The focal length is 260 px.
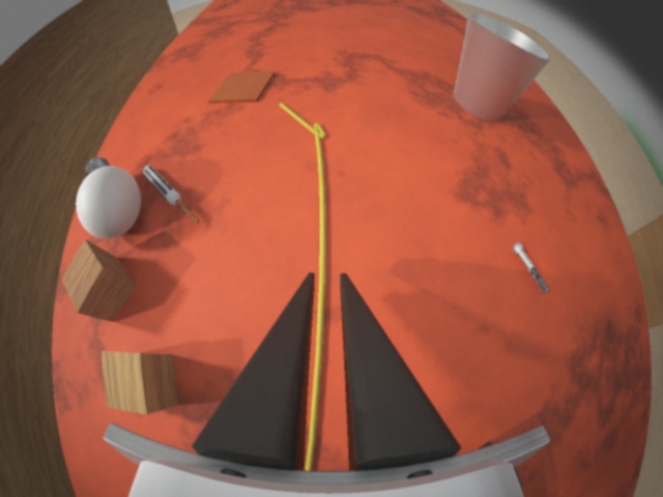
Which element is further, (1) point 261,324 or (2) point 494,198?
(2) point 494,198

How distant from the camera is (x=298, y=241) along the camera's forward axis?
167 millimetres

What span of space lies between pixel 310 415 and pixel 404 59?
1.258ft

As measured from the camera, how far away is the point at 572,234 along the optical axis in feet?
0.570

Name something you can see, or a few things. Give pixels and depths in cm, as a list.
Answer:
- cube (139, 381): 9.9 cm
- bolt (529, 266): 15.5 cm
- cup (495, 66): 15.8 cm
- screwdriver (166, 189): 17.1 cm
- bulb (108, 200): 12.9 cm
- tile (241, 87): 22.8 cm

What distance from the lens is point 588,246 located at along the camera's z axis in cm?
16.9

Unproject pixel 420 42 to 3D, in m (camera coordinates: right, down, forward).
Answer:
(0.136, -0.315, 0.291)

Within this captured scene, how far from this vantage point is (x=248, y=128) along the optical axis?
207 mm

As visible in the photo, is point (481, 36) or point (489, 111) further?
point (489, 111)

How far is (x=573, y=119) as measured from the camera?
130.4 cm

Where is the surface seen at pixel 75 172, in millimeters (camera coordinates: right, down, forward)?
(-566, -168, 350)

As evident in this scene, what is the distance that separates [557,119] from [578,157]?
7.7 centimetres

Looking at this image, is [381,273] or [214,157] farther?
[214,157]

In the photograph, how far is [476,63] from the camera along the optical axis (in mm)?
173

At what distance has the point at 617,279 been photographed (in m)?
0.156

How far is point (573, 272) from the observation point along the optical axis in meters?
0.159

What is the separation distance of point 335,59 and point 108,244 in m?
0.315

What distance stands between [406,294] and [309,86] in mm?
223
